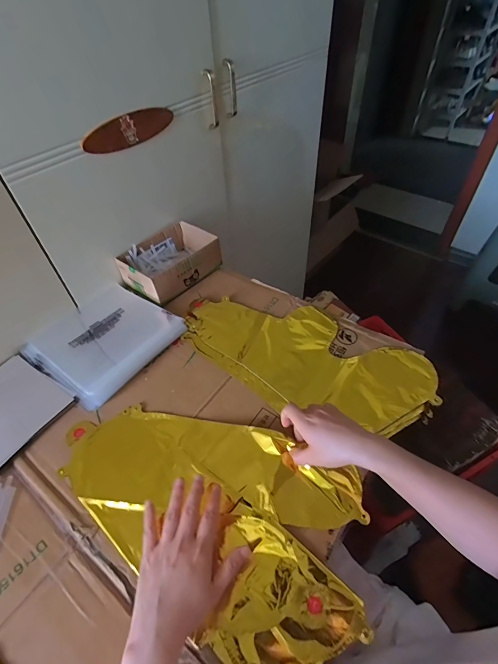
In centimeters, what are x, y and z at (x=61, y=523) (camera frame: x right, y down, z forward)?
(-23.7, 24.3, 42.8)

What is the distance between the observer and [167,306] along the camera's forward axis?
68.1 cm

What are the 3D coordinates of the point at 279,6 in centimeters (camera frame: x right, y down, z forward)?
(9.1, -97.2, 100.7)

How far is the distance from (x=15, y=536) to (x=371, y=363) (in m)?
0.559

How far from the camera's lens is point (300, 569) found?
0.385 metres

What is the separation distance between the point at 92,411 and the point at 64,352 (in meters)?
0.136

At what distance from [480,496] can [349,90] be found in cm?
247.5

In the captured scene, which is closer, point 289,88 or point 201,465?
point 201,465

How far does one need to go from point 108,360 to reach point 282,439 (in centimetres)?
32.2

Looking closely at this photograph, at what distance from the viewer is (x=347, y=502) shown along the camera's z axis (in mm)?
434

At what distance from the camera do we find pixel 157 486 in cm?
44.8

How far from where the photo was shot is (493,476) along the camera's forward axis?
1366 millimetres

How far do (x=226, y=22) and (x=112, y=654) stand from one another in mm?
1586

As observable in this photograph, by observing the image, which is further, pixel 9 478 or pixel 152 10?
pixel 152 10

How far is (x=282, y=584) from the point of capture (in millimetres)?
378

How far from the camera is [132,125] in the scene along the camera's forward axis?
59.5 centimetres

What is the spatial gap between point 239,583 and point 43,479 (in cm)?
29.7

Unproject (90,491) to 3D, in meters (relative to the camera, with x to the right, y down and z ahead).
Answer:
(-0.210, 0.212, 0.447)

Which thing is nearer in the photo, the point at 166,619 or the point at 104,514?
the point at 166,619

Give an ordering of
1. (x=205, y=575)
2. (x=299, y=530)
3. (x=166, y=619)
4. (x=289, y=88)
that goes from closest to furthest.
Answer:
1. (x=166, y=619)
2. (x=205, y=575)
3. (x=299, y=530)
4. (x=289, y=88)

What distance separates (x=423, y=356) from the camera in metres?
0.573

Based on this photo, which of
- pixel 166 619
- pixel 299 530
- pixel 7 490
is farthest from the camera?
pixel 7 490

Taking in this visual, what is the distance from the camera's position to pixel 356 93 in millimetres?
2259
